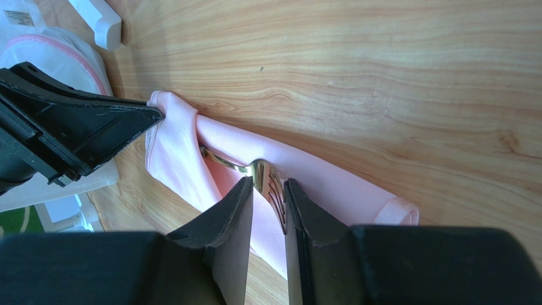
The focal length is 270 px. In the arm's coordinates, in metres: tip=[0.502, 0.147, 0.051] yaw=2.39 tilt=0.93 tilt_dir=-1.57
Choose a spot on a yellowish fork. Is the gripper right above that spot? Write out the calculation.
Yellowish fork: pixel (264, 172)
Spot straight below the gripper: (279, 177)
Offset right in the image ≈ -0.012 m
Offset up in the image ≈ 0.001 m
Image right, in the arm's axes = (cos(yaw), sin(yaw)) = (cos(2.39), sin(2.39)) = (-0.731, 0.683)
Image up, in the arm's axes = (-sin(yaw), cos(yaw)) = (-0.683, -0.731)
Move = offset right × image right + offset up × image up = -0.012 × (-0.731, 0.683) + 0.001 × (-0.683, -0.731) = (0.008, -0.009) m
Goal = tip + move = (0.502, 0.147) + (0.008, -0.009) = (0.510, 0.138) m
Distance to move = √(0.008² + (-0.009)²) = 0.012 m
Lined up (within 0.02 m)? 0.012 < 0.02, so yes
